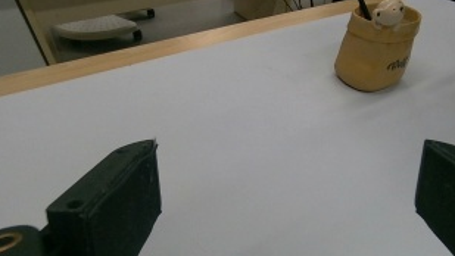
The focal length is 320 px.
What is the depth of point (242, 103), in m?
0.35
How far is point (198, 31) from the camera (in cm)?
192.8
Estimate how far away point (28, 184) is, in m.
0.26
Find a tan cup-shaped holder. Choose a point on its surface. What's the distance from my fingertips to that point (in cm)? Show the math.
Where the fingertips would meet: at (282, 158), depth ≈ 11.4 cm
Tan cup-shaped holder: at (374, 49), depth ≈ 33.5 cm
Forward = object depth − fingertip depth = 33.5 − 11.4 = 22.1 cm
Right of the fingertips ≈ 11.6 cm
Down from the fingertips ≈ -10.1 cm
Straight-line distance = √(forward² + right² + down²) = √(22.1² + 11.6² + (-10.1)²) = 26.9 cm
